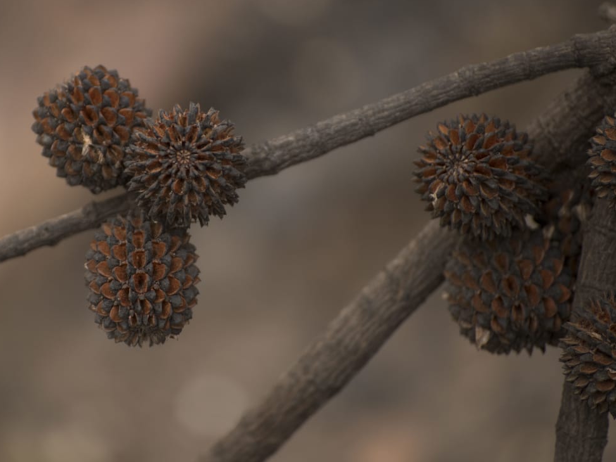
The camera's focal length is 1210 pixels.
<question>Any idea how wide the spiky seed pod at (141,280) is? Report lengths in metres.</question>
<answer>0.02 metres</answer>
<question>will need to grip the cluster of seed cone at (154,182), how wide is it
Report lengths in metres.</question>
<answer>0.03 metres</answer>
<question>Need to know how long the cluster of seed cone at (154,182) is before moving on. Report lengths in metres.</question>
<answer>0.05 metres</answer>
